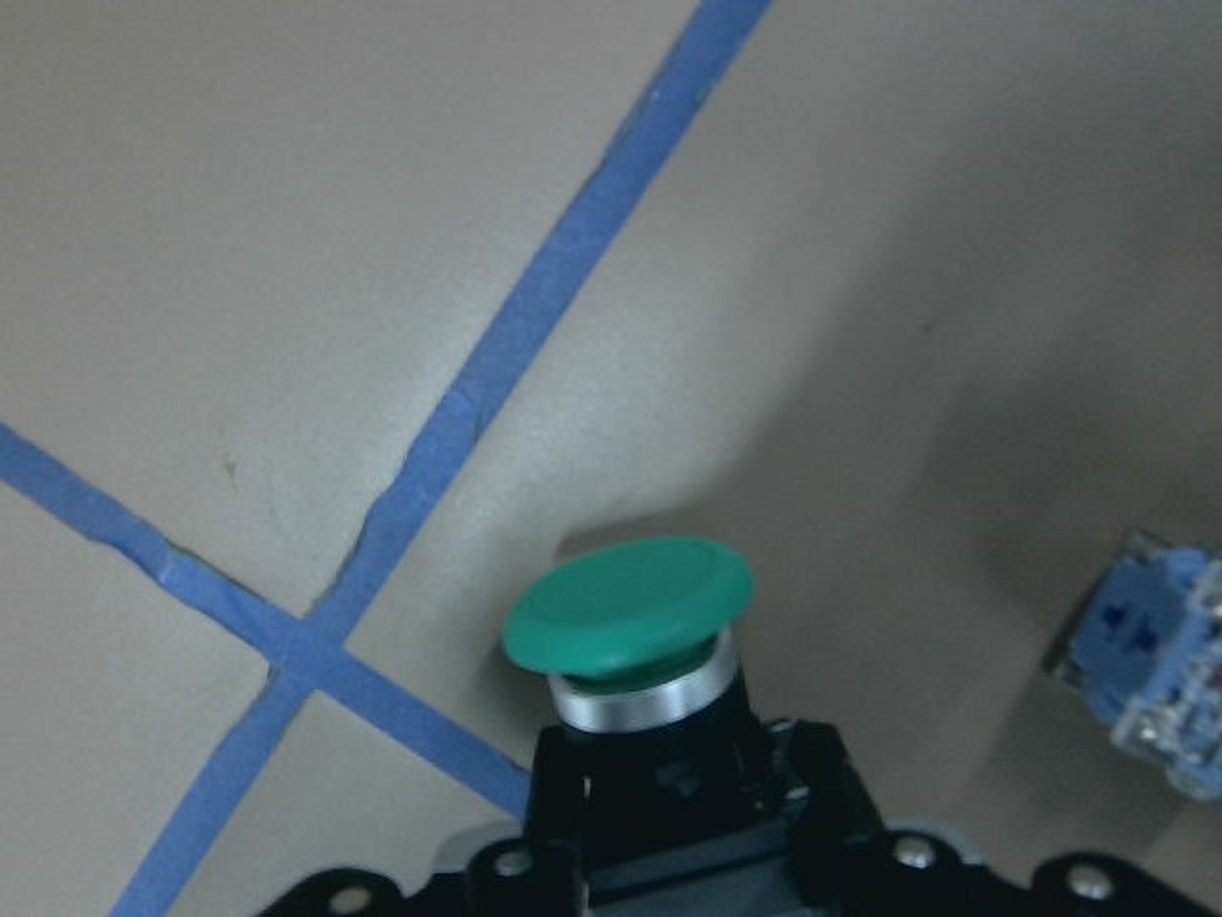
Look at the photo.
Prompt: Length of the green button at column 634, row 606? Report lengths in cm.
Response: 4.2

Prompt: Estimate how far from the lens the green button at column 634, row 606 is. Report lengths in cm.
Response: 14.0

